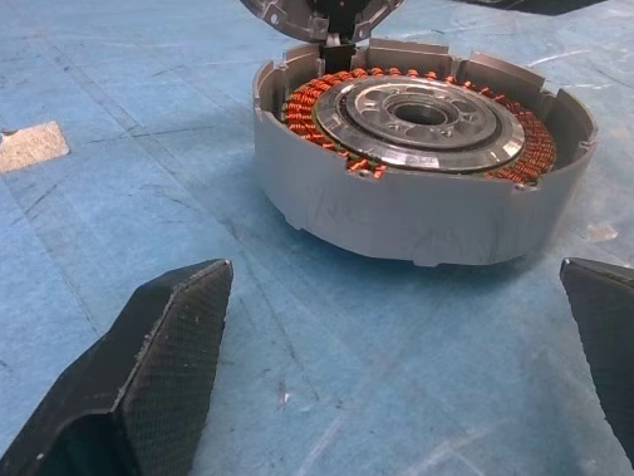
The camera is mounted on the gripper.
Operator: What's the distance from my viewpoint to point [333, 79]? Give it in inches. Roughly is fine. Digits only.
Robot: 6
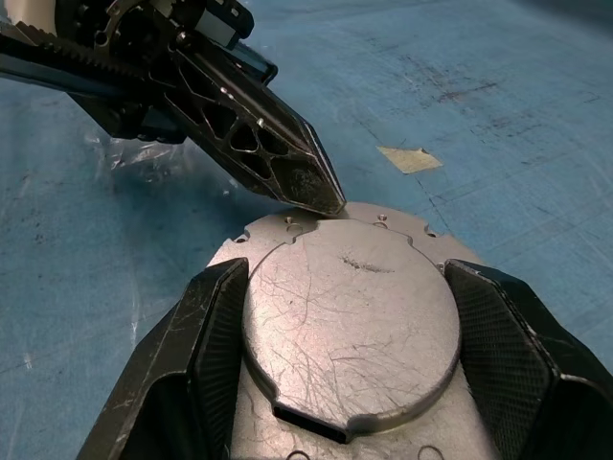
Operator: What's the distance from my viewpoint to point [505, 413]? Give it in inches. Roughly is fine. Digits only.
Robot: 3
